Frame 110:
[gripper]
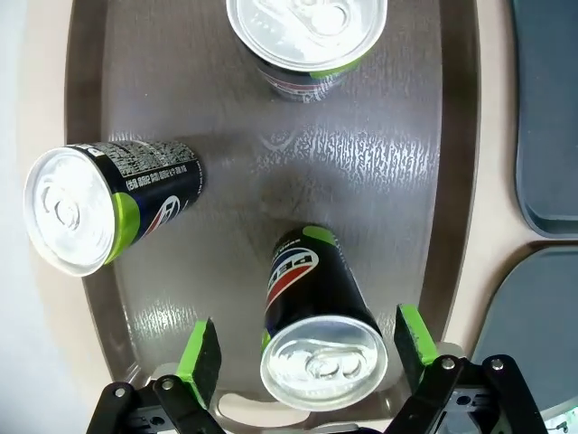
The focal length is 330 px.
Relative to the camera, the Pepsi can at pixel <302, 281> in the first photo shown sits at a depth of 0.14 metres.
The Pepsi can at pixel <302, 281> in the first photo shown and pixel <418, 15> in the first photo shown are 0.20 metres apart.
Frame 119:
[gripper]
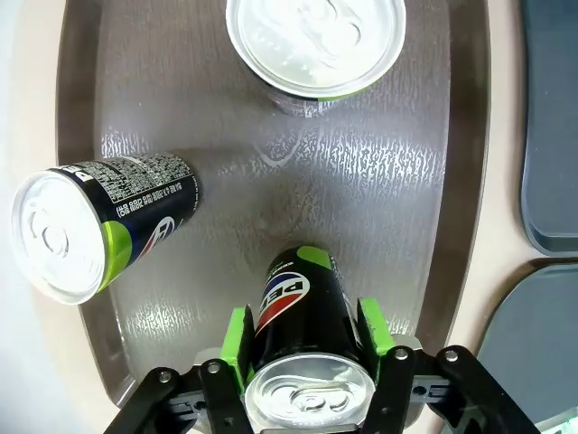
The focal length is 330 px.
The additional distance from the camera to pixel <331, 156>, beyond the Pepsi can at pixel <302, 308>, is 0.07 metres.
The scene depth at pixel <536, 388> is 0.27 metres.
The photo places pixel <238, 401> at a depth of 0.08 metres.
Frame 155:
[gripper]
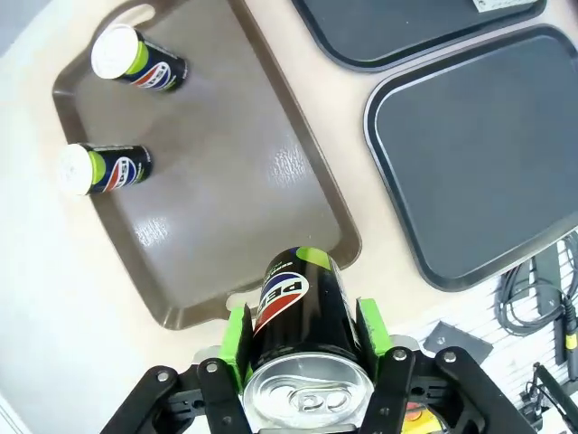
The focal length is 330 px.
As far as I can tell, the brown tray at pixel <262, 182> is 0.37 metres from the camera.
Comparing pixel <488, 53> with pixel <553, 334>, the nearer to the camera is pixel <488, 53>.
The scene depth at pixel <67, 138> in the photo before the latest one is 0.19 metres.
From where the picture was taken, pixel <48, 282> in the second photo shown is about 0.10 metres away.
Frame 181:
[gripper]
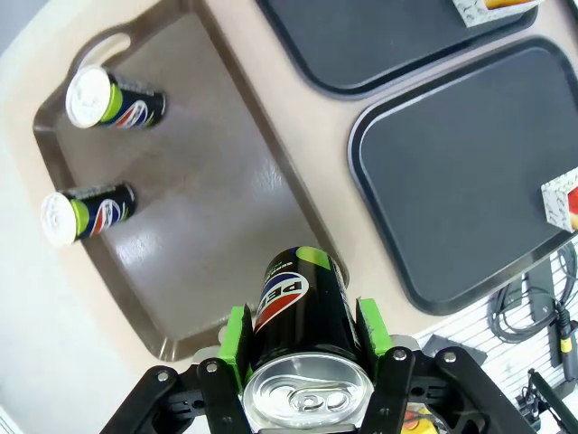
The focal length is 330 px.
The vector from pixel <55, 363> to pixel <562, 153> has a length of 0.90 metres.
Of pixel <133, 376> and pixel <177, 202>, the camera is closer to pixel <177, 202>.
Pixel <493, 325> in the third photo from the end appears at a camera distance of 0.24 metres.
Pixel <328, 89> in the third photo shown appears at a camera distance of 0.34 metres.
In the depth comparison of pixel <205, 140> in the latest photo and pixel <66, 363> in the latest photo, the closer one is pixel <205, 140> in the latest photo.
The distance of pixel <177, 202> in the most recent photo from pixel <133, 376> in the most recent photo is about 0.31 metres.
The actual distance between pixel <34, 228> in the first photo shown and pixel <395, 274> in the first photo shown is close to 0.23 metres.
